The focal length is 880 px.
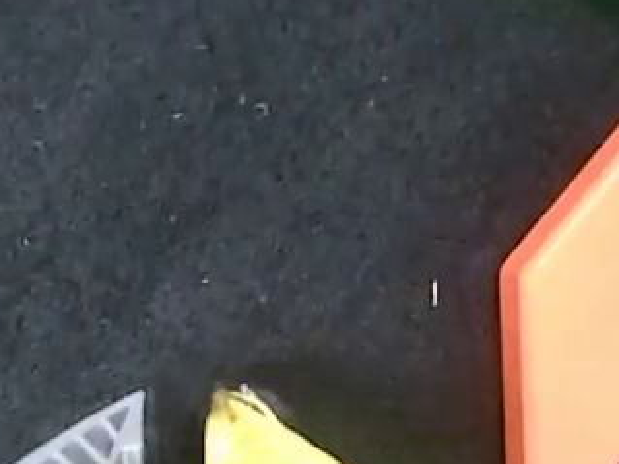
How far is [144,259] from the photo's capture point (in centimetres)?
13.5

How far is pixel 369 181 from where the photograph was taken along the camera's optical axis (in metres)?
0.141

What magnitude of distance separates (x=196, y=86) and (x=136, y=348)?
0.041 m

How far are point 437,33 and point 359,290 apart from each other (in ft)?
0.135

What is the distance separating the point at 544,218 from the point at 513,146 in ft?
0.041

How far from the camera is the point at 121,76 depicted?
0.432 ft

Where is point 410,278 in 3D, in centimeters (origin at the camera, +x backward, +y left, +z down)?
(-14.4, -1.6, 0.8)

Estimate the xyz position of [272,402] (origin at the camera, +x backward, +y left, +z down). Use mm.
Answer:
(-141, 6, 27)

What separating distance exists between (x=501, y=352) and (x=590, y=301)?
0.053ft

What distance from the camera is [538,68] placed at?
14.6 cm

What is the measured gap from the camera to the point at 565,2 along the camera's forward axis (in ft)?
0.479

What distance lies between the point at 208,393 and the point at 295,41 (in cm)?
5.6

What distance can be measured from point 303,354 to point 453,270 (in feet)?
0.090

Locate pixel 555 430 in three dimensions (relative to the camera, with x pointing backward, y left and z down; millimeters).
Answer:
(-143, -38, 31)

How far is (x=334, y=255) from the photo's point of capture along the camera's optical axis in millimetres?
141

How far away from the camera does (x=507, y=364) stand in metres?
0.146

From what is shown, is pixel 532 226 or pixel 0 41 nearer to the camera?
pixel 0 41

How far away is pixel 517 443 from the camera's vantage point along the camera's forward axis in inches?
5.72

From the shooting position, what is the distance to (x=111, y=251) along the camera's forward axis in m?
0.133
